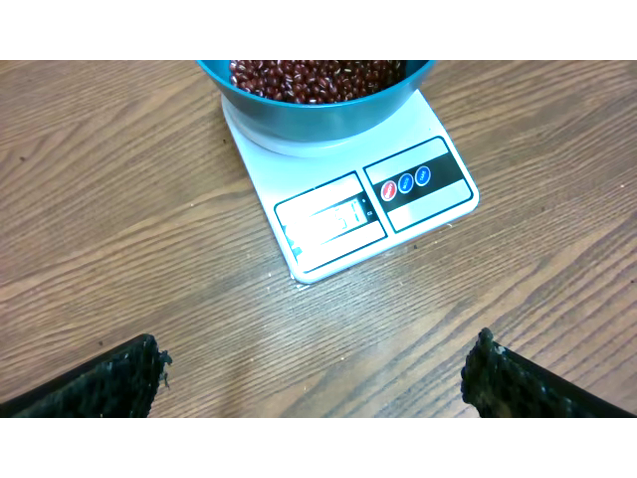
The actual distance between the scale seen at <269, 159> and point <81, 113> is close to 19.2 cm.
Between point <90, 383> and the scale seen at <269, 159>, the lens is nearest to point <90, 383>.
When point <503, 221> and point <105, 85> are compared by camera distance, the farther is point <105, 85>.
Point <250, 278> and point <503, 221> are 19.9 cm apart.
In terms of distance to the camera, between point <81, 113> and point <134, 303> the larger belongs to point <81, 113>.
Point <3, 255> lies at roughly 25.3 cm from the camera.
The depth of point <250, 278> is 24.3 cm.
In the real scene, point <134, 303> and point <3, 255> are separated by 11.8 cm, point to point.
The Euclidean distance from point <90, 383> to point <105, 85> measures 32.6 cm.
